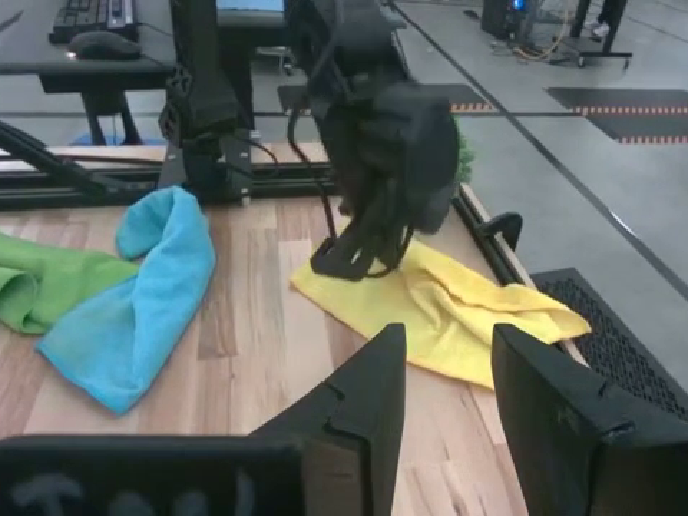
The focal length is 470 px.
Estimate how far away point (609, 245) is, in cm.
221.5
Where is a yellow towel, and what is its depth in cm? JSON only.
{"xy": [433, 295], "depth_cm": 53.7}
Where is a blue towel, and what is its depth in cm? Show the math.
Position in the image: (108, 344)
Endpoints: (79, 386), (198, 208)
Span in the image = sqrt((198 - 79)^2 + (386 - 208)^2) = 214 px
Real span: about 21.9 cm
Depth = focal length * real span / span in the image = 470 * 21.9 / 214 = 48.1 cm
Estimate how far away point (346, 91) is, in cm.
35.5
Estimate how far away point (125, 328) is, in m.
0.463
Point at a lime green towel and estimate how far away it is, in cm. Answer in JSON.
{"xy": [19, 280], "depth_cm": 47.0}
